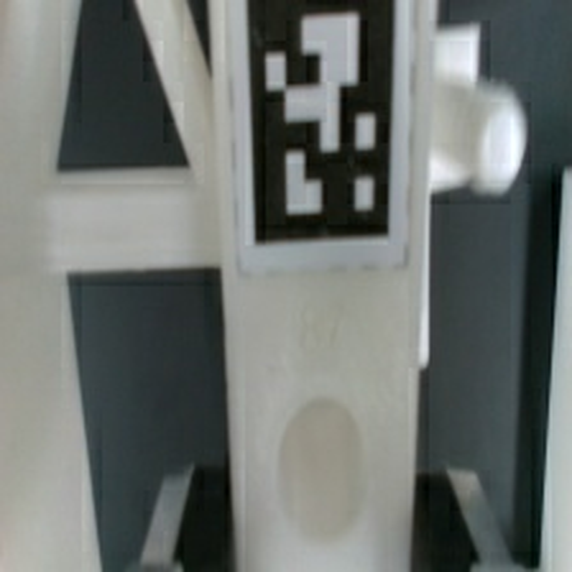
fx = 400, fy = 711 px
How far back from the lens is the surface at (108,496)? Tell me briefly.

Close to 24.6 centimetres.

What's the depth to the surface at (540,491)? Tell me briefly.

Roughly 25.9 centimetres.

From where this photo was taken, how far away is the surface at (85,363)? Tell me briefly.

About 23.0 centimetres.

